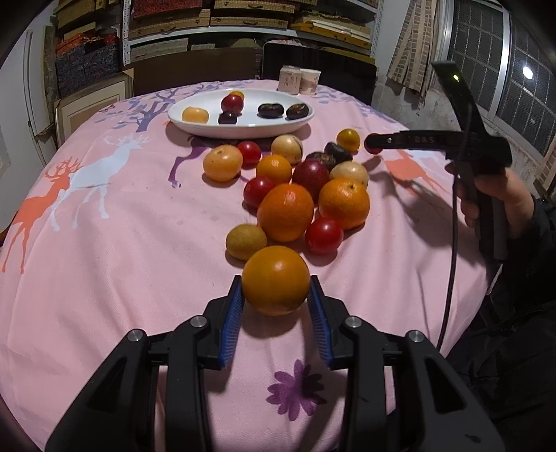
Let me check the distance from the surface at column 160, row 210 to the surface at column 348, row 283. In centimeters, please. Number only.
17.0
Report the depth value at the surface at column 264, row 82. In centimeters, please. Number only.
63.7
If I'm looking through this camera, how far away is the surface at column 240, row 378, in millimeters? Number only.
93
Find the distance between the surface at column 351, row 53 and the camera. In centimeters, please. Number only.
117.7
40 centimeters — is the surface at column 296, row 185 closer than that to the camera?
Yes
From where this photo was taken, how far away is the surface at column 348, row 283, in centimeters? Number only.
14.1
